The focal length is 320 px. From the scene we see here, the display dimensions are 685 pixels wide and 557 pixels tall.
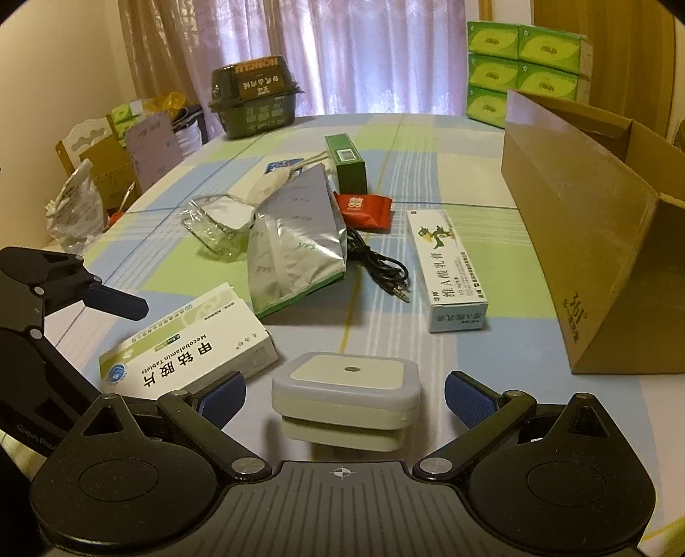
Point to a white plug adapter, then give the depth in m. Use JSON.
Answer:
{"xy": [346, 386], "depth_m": 0.115}

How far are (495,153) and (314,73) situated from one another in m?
1.25

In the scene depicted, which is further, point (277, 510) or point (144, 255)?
point (144, 255)

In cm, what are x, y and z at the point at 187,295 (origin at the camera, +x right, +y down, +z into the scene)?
(-13.9, -0.1, 26.8)

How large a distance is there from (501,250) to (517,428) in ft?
0.79

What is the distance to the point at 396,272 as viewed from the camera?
9.83 inches

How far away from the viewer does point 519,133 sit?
0.29 meters

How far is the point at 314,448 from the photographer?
0.529 feet

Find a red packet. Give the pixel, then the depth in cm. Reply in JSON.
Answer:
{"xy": [364, 210], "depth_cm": 30.9}

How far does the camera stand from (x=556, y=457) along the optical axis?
0.168 ft

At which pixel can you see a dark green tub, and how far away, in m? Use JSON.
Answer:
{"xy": [252, 94], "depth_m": 0.557}

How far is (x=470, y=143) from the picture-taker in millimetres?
493

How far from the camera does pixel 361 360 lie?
0.14 meters

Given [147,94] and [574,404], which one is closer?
[574,404]

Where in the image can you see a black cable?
[376,266]

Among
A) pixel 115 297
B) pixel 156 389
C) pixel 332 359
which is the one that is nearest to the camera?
pixel 332 359

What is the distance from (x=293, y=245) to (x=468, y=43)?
2.182ft

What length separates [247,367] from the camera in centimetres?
19.2

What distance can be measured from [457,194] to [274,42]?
1.42m

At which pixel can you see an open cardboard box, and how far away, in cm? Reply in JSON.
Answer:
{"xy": [578, 236], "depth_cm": 17.1}

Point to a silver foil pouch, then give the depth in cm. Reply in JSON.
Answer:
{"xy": [290, 240], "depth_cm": 22.9}

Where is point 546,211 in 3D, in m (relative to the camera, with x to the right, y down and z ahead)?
(0.179, -0.074, 0.232)

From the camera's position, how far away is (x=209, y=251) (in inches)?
12.47
